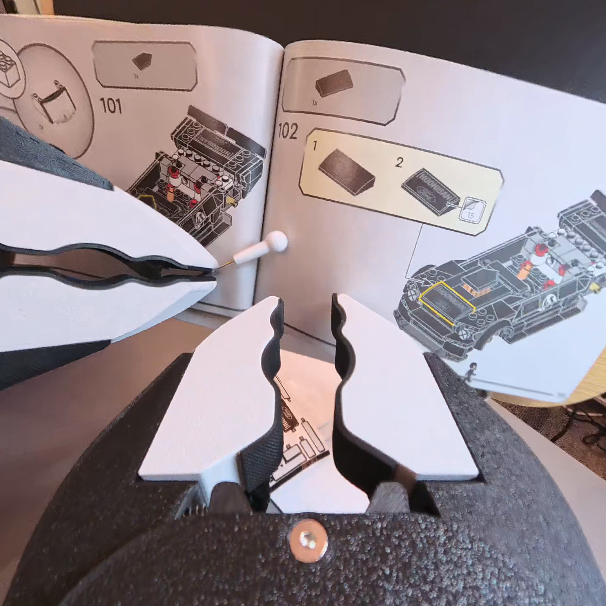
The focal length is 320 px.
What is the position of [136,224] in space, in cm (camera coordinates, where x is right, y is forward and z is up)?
(-6.6, 12.9, 3.1)

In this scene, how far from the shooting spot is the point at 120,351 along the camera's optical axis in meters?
0.359

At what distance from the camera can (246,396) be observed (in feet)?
0.259

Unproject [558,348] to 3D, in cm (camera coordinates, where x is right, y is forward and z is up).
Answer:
(11.6, 14.1, -2.1)

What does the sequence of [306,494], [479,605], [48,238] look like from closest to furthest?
[479,605]
[48,238]
[306,494]

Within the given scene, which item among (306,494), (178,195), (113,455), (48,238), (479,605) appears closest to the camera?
(479,605)

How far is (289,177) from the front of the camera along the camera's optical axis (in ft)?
0.495

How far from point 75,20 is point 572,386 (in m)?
0.282

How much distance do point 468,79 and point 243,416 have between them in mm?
140

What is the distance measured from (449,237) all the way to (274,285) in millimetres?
85

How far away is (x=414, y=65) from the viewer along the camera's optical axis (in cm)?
12.3

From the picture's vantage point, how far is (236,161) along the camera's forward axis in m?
0.154

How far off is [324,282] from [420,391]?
0.274 ft

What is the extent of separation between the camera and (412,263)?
5.47 inches

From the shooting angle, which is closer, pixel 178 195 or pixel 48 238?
pixel 48 238

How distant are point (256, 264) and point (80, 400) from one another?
0.871ft

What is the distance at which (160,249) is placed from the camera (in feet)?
0.447

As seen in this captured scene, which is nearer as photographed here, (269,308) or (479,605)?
(479,605)

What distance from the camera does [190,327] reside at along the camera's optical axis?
0.400 meters

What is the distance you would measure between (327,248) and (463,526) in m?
0.117

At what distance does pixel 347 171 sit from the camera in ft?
0.453

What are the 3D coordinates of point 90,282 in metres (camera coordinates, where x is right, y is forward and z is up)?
(-0.085, 0.129, 0.008)
